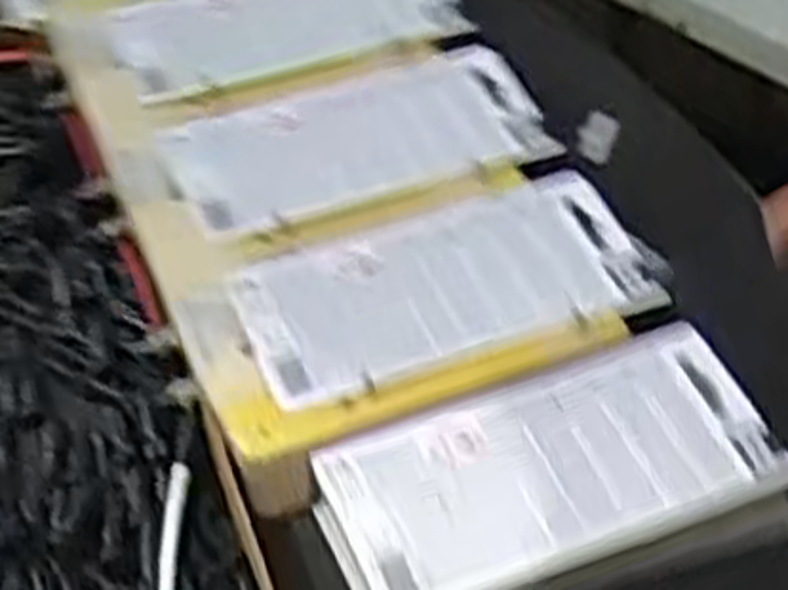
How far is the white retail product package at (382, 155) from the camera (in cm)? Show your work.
Endpoints: (173, 188), (529, 93)
True size ≈ 18.3 cm
Size in the image = √((529 - 173)² + (188 - 93)²) = 368 px
Focal length ≈ 1370 px
Distance from the camera = focal length × true size / size in the image = 1370 × 18.3 / 368 = 68.1 cm
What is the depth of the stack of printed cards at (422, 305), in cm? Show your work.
Endpoints: (250, 356), (639, 240)
True size ≈ 17.7 cm
Size in the image = √((639 - 250)² + (356 - 240)²) = 406 px
Distance from the camera = focal length × true size / size in the image = 1370 × 17.7 / 406 = 59.7 cm
